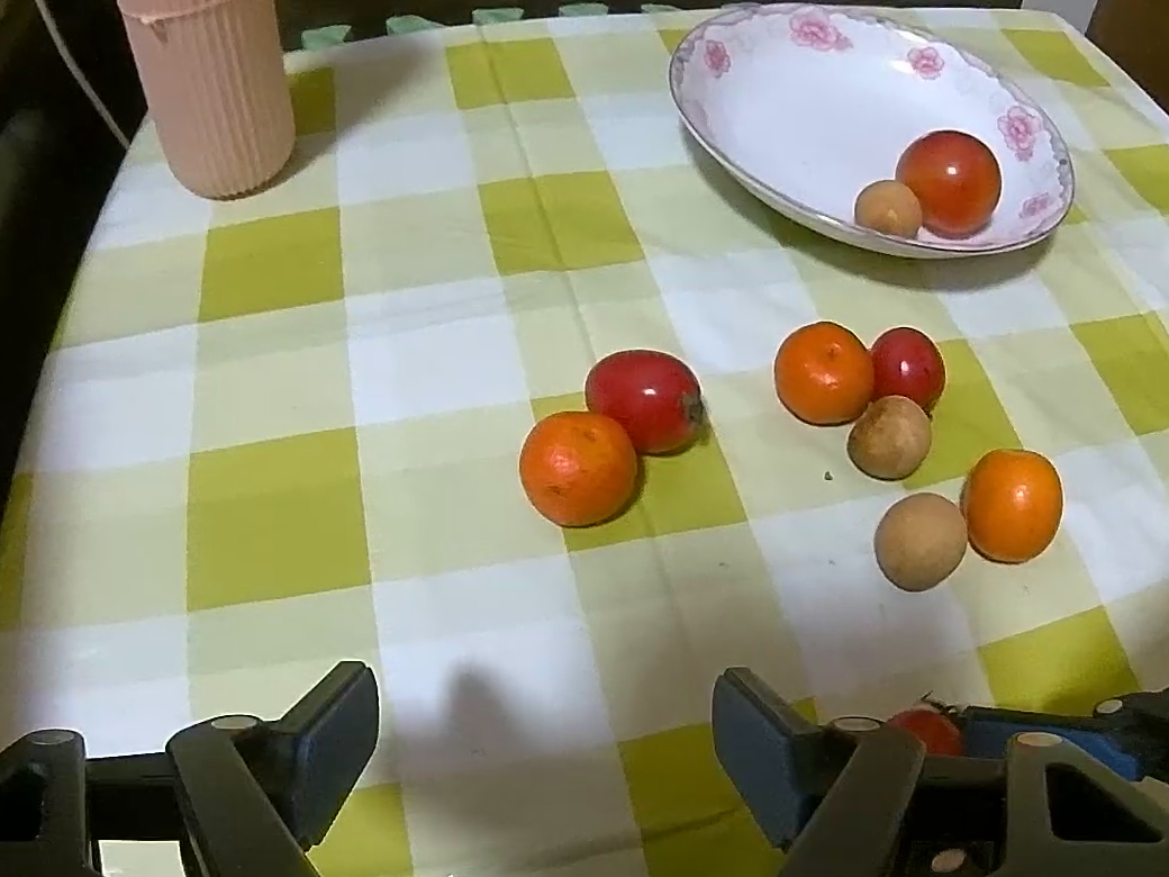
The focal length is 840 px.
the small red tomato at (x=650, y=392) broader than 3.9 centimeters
No.
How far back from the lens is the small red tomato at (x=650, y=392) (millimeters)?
About 235 millimeters.
